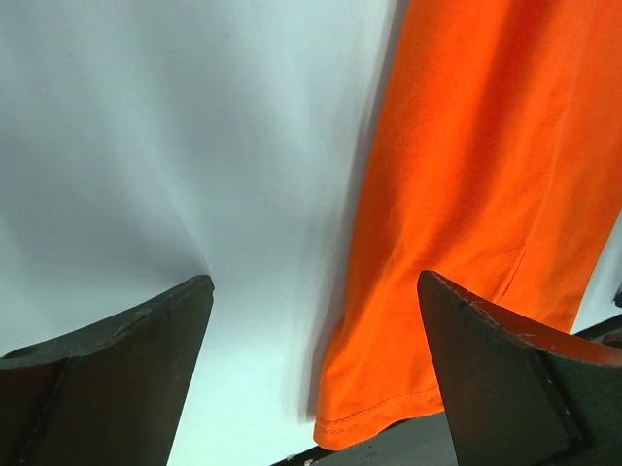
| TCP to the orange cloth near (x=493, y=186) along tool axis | 38 mm |
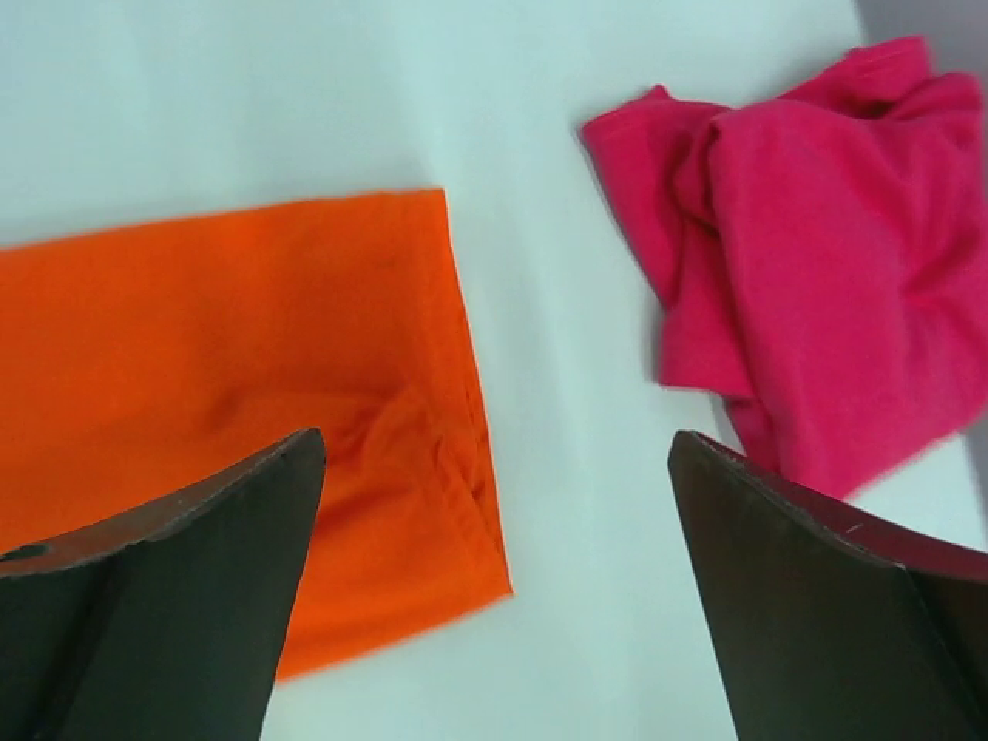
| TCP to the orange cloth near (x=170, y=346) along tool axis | 77 mm |
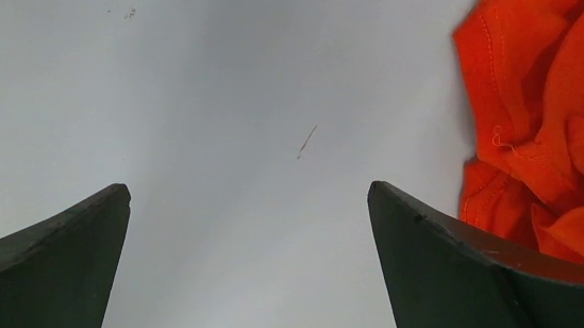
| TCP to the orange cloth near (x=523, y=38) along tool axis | 130 mm |
